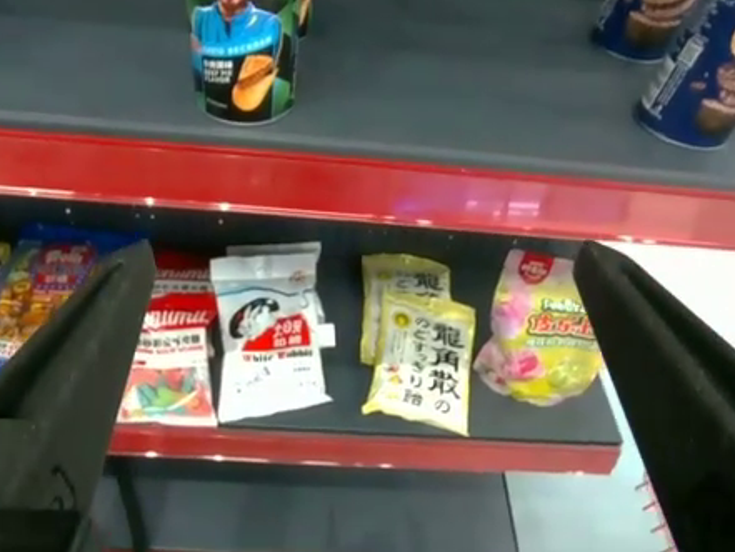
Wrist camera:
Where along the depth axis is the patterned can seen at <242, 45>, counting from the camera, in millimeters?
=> About 306 millimeters from the camera.
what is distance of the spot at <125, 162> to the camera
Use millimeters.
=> Looks like 327 millimeters.
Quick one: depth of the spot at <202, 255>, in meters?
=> Its depth is about 0.784 meters.
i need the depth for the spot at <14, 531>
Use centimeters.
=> It's about 5.7 centimeters away.
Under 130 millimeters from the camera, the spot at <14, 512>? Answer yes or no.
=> yes
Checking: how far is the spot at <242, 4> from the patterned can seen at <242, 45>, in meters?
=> Estimated: 0.023 meters.
